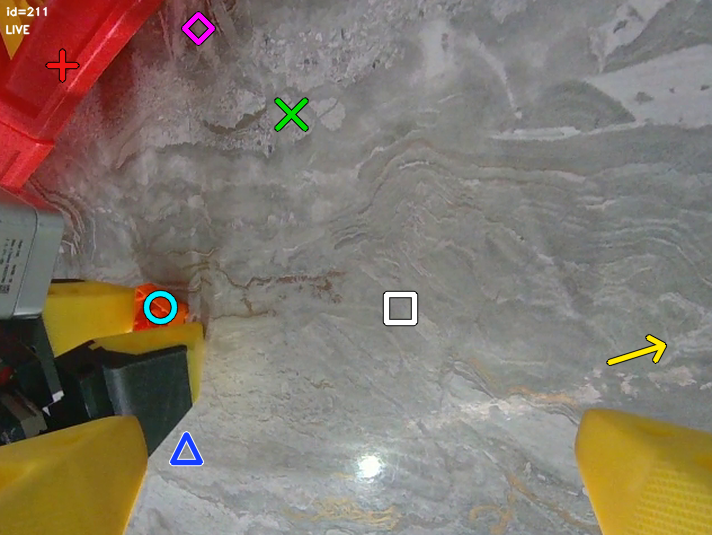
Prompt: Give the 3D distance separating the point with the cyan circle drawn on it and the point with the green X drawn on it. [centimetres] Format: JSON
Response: {"estimate_cm": 12.8}

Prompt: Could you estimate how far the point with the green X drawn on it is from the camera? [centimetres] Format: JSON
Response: {"estimate_cm": 18.0}

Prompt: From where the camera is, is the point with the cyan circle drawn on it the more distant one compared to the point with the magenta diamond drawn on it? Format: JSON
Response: {"estimate": true}

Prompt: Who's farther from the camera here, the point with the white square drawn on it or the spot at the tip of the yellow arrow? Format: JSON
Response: {"estimate": "point with the white square drawn on it"}

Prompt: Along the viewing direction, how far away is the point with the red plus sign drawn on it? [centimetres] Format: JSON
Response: {"estimate_cm": 19.3}

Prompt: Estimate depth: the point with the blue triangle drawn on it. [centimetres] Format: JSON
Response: {"estimate_cm": 28.0}

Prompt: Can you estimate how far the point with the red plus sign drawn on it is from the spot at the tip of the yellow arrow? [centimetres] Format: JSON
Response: {"estimate_cm": 25.6}

